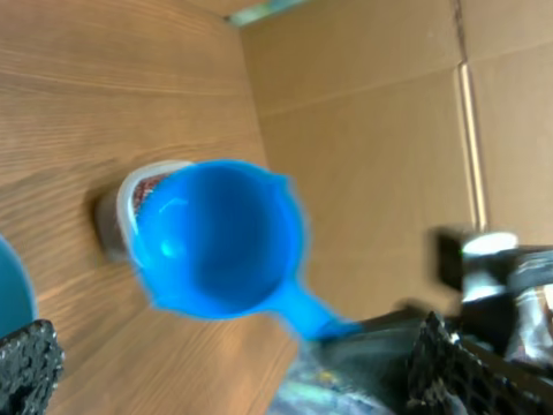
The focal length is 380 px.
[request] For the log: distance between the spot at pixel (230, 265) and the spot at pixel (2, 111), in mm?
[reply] Approximately 289 millimetres.
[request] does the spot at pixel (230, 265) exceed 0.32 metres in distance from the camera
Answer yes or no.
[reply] No.
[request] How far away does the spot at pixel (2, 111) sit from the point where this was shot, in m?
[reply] Maybe 0.335 metres.
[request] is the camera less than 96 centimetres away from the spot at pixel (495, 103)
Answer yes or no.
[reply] Yes.
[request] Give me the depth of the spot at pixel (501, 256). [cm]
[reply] 22.5 centimetres.
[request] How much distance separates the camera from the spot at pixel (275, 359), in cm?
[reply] Roughly 81.7 centimetres.
